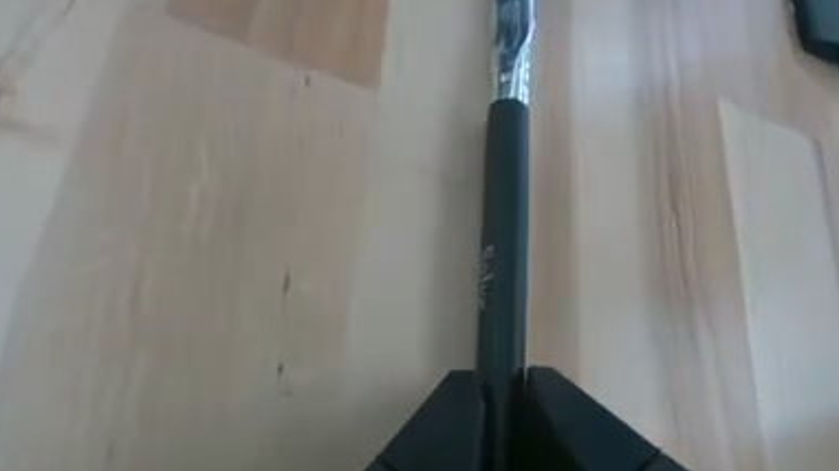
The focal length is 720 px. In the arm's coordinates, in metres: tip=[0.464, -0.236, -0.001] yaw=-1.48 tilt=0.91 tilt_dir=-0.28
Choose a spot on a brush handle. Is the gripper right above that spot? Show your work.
Brush handle: at (507, 130)
Going straight down, the gripper lands at: (473, 408)
Error right in the picture ≈ 0.005 m
Error up in the picture ≈ 0.050 m
Picture right, in the arm's axes = (cos(yaw), sin(yaw)) = (cos(-1.48), sin(-1.48)) = (0.091, -0.996)
Picture up, in the arm's axes = (-sin(yaw), cos(yaw)) = (0.996, 0.091)
Move = error right × picture right + error up × picture up = 0.005 × (0.091, -0.996) + 0.050 × (0.996, 0.091) = (0.050, 0.000) m
New position = tip + move = (0.464, -0.236) + (0.050, 0.000) = (0.514, -0.236) m
Distance to move = √(0.050² + 0.000²) = 0.050 m
Lined up (within 0.02 m)? 0.050 ≥ 0.02, so no
